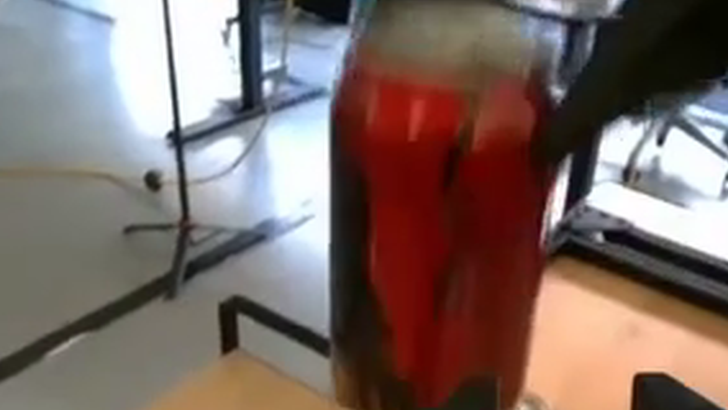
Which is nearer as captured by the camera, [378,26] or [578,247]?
[378,26]

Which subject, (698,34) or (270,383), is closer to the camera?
(698,34)

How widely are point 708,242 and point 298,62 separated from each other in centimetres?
316.0

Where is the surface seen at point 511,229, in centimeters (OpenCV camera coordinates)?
(4.1, 0.7, 22.5)

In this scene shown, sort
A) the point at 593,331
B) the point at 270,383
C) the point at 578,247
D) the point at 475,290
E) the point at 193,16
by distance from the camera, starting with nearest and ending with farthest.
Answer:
the point at 475,290, the point at 270,383, the point at 593,331, the point at 578,247, the point at 193,16

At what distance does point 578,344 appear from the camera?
2.224 feet

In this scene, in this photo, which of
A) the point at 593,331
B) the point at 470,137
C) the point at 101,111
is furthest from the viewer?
the point at 101,111

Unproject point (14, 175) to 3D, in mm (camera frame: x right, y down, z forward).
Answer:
(-1077, -84, 2786)

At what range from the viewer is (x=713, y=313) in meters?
0.720

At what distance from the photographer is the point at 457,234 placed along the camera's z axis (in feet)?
0.720

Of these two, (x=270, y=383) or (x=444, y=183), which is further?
(x=270, y=383)

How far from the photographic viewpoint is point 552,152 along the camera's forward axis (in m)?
0.216

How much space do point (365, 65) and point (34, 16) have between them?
14.194 ft

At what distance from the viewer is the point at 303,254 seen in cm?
243.0

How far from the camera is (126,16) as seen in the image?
14.008 feet

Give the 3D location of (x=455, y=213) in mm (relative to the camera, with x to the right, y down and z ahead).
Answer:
(24, 3, 216)

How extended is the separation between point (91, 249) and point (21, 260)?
0.560ft

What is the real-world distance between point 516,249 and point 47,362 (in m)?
1.924

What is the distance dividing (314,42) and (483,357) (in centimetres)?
396.4

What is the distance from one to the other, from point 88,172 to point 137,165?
5.87 inches

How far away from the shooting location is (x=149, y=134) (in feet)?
10.173

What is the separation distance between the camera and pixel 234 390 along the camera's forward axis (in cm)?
40.2

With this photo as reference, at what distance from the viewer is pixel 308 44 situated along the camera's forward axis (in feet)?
13.348
